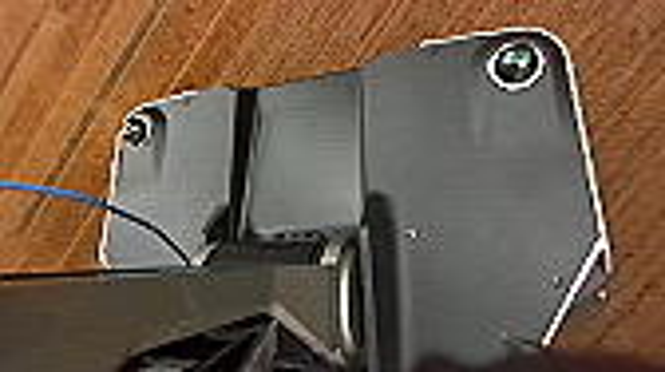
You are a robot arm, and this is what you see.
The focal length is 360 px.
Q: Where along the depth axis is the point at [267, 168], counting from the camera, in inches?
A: 20 inches.
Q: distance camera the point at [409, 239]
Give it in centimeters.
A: 38 centimeters.
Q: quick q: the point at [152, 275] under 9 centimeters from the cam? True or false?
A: False.
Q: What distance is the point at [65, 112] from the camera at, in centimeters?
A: 101 centimeters.
